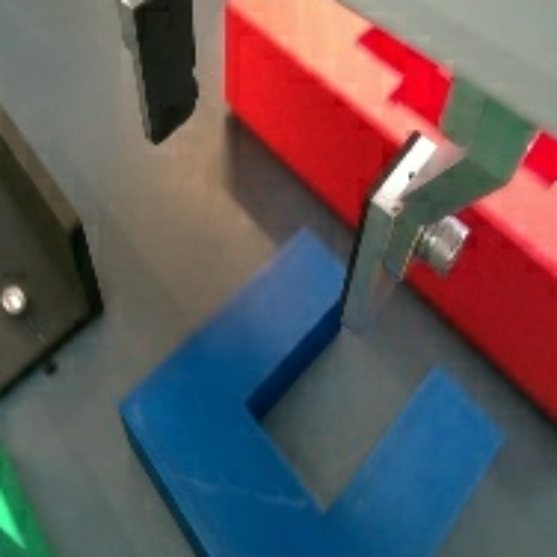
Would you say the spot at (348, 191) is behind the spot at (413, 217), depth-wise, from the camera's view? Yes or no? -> Yes
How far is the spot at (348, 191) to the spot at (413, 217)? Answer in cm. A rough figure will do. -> 13 cm
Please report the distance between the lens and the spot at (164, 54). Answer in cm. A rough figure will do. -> 15 cm
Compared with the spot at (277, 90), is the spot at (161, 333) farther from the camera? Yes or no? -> No
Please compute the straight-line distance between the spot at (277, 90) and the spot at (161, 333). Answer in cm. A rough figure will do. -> 11 cm
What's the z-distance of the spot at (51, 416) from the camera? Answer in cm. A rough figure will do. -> 19 cm
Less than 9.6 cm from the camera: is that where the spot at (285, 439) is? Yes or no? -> No
